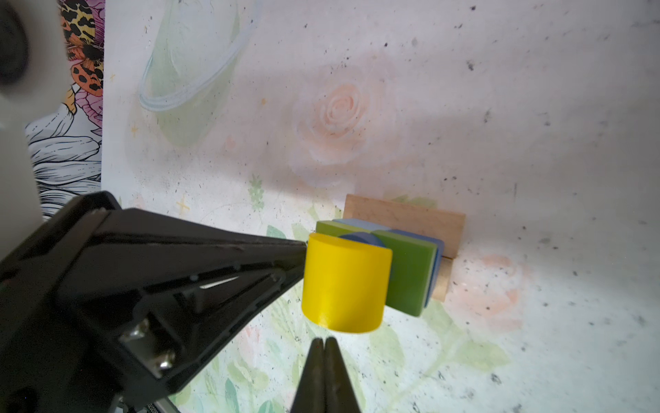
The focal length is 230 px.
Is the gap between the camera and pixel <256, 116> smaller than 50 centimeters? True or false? True.
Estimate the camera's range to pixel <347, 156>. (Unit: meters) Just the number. 0.181
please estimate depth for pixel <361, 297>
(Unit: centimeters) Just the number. 8.3
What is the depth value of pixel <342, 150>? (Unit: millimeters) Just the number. 183
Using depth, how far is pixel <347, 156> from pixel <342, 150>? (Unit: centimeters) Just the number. 0.6
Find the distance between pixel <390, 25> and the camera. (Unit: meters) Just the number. 0.161
